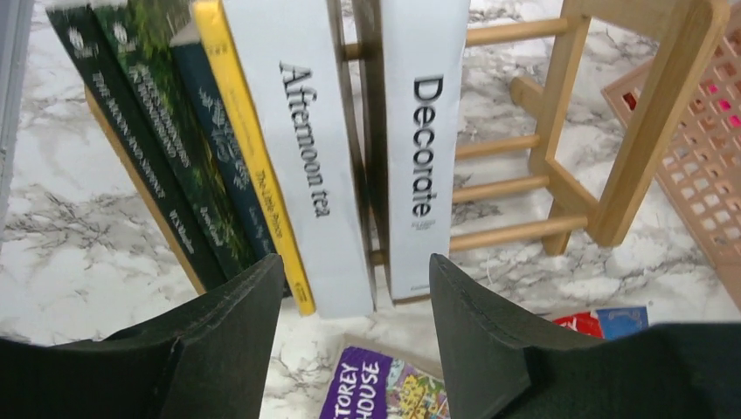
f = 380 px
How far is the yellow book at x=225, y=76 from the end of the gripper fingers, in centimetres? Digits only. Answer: 10.5
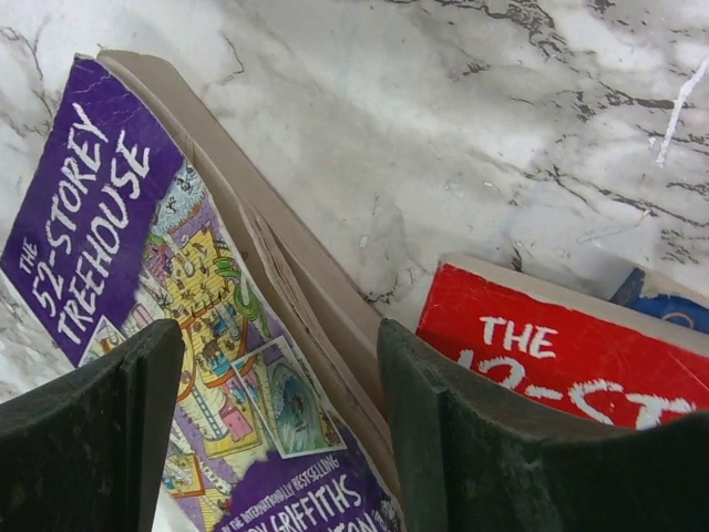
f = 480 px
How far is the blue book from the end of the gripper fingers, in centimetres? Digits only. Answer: 10.2
